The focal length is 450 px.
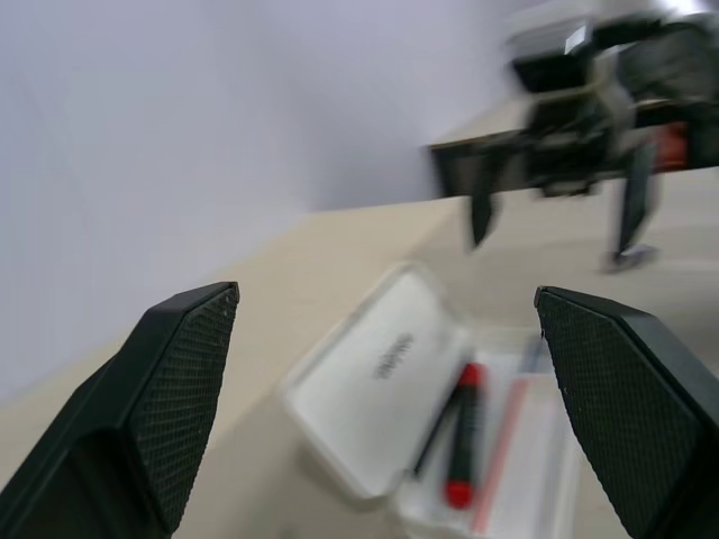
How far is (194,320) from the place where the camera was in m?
0.076

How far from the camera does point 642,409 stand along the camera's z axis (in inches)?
2.57

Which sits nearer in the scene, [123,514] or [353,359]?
[123,514]

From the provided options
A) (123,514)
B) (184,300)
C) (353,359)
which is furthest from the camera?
(353,359)

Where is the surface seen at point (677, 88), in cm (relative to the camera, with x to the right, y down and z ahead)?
(19.4, -11.0, 26.3)

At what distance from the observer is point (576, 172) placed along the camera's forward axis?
0.278 meters

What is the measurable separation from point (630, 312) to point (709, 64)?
27.2cm

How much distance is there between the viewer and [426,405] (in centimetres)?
31.1

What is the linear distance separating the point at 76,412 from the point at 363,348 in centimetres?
25.4

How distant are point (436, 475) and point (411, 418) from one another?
3.9 cm

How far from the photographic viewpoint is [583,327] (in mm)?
82

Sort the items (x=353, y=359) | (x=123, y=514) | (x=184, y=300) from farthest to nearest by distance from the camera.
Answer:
(x=353, y=359)
(x=184, y=300)
(x=123, y=514)

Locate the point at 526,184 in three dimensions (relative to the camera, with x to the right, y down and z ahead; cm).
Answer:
(11.5, -5.8, 29.7)

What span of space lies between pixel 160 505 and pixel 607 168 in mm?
289

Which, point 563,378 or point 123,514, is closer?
point 123,514

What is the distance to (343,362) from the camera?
0.289 metres

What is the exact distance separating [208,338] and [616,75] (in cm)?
27.9

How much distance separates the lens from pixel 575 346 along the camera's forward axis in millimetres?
85

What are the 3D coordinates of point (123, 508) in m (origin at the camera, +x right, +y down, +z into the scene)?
(-0.032, 0.033, 0.060)

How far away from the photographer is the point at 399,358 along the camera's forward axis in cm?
32.0

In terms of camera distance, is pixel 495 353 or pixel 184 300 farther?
pixel 495 353

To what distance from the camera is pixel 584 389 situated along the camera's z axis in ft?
0.268
